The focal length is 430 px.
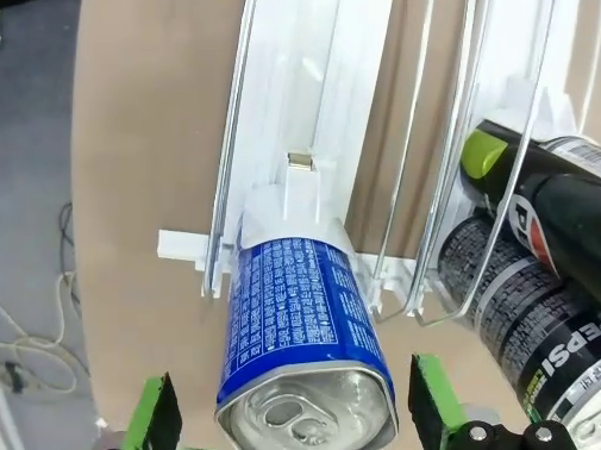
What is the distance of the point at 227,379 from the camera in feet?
0.375

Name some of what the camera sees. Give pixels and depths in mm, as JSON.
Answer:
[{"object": "slim blue-and-white can", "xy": [301, 329], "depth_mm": 116}, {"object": "black Pepsi cans", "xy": [582, 220], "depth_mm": 126}, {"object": "flat white dispenser", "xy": [319, 68], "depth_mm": 208}]

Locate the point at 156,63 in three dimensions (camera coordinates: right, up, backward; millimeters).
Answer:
(-72, 83, -202)

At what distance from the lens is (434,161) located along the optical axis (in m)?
0.233

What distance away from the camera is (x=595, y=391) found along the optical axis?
116mm

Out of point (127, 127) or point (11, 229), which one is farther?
point (11, 229)

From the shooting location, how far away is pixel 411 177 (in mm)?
236

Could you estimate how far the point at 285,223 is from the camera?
17.6 cm

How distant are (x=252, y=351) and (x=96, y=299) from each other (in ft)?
0.587

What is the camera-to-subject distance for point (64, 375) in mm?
1347

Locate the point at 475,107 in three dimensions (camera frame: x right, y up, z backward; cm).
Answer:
(9.8, 6.5, -22.2)

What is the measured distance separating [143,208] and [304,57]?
11.9 centimetres

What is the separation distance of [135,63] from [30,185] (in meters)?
1.157

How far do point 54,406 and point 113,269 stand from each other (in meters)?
1.594

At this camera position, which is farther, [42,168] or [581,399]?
[42,168]

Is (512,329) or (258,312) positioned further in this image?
(512,329)

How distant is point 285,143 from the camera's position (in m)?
0.222

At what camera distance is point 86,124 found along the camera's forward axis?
210 millimetres
